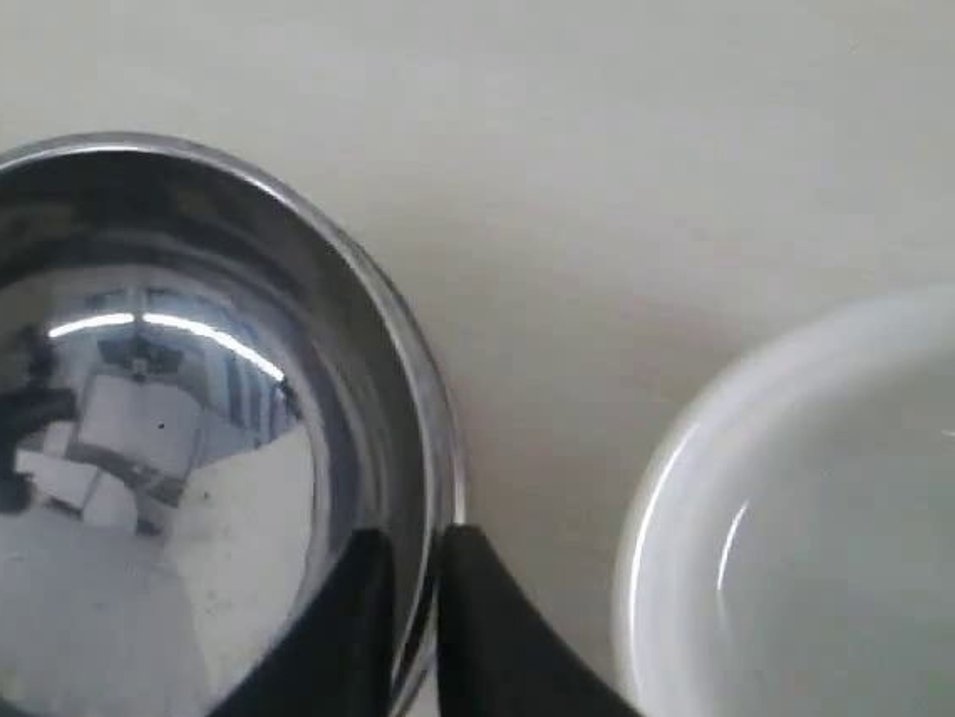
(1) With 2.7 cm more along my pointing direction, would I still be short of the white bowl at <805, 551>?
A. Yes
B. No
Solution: A
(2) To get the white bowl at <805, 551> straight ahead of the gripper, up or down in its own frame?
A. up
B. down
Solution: B
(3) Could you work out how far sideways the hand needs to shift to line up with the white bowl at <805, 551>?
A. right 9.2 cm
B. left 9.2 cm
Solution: A
